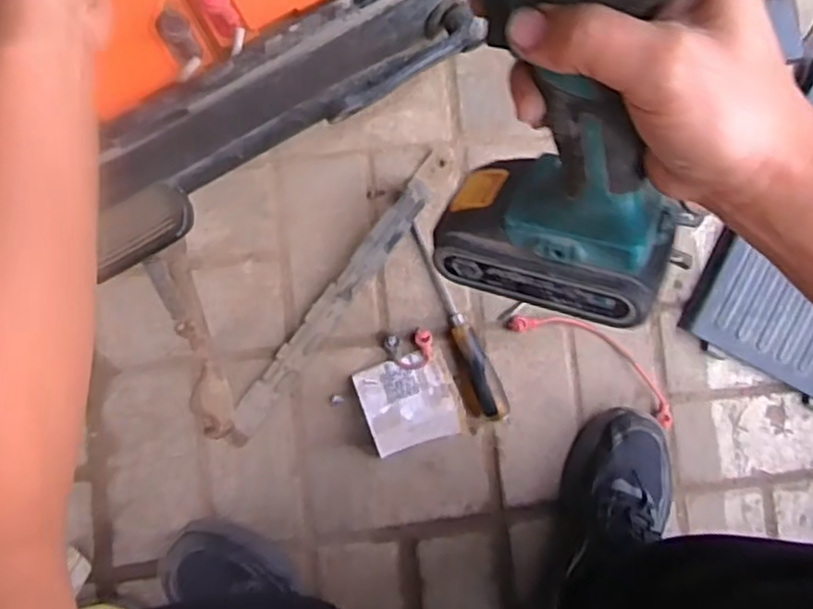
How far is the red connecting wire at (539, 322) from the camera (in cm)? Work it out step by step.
Endpoints: (509, 314), (672, 418)
Physical span ≈ 20.9 cm
Apparent span = √((672 - 509)² + (418 - 314)²) = 193 px
Focal length ≈ 690 px
Depth = focal length · physical span / apparent span = 690 · 20.9 / 193 = 74.7 cm
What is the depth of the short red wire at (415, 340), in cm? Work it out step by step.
Endpoints: (382, 347), (433, 347)
Physical span ≈ 5.3 cm
Apparent span = 433 - 382 = 51 px
Depth = focal length · physical span / apparent span = 690 · 5.3 / 51 = 71.7 cm
